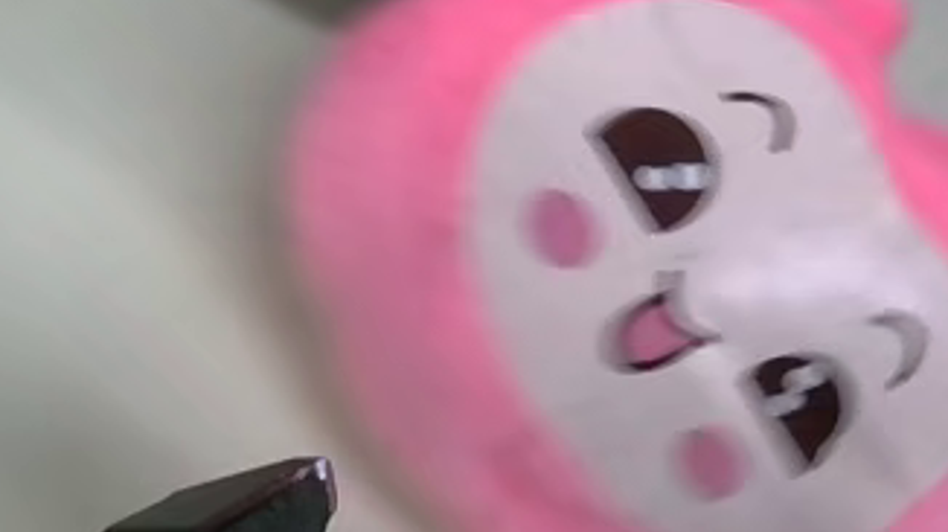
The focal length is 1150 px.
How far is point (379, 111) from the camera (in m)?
0.148
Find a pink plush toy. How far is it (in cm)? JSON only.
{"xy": [705, 329], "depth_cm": 14.9}
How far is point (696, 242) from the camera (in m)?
0.149
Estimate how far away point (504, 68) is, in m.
0.147
